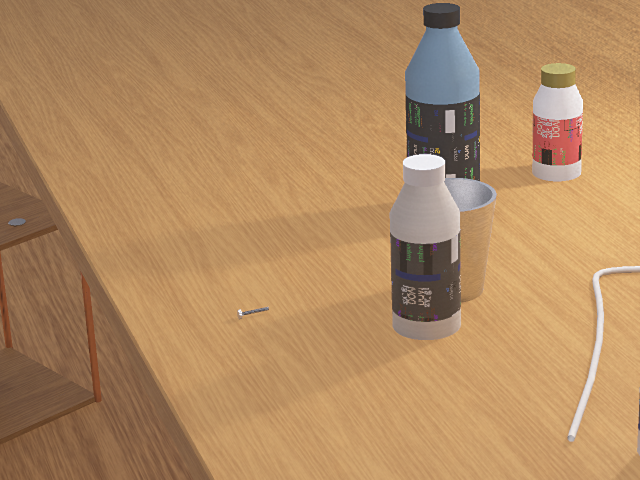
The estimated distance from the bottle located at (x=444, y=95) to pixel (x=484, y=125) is 0.27 meters.
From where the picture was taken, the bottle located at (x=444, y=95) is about 1.38 meters away.
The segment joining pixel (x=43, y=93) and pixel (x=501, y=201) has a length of 0.56 meters.
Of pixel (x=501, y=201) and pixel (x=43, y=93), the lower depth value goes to pixel (x=501, y=201).
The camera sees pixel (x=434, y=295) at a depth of 1.22 meters.
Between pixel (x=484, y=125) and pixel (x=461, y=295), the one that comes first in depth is pixel (x=461, y=295).
